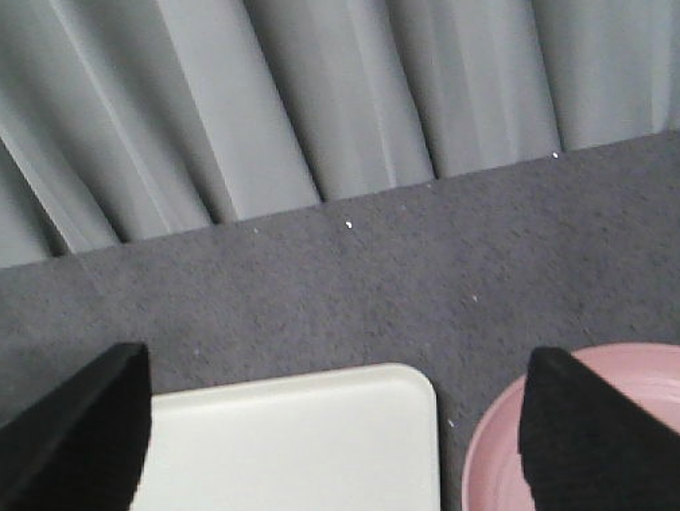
Query: Depth to pixel column 672, row 295, please. Round it.
Result: 48cm
Query: Depth to pixel column 255, row 455, please. Round it.
Result: 48cm
Query: Depth to pixel column 358, row 43, please. Round it.
Result: 62cm
Query: Depth to pixel column 453, row 119, please. Round it.
Result: 68cm
Query: Depth to pixel column 88, row 113, please. Round it.
Result: 71cm
Query: Depth to pixel column 653, row 181, please. Round it.
Result: 60cm
Query: Find the depth of pixel column 474, row 310. Round it.
Result: 53cm
Query: need distance pixel column 358, row 43 to pixel column 88, row 113
Round it.
Result: 30cm
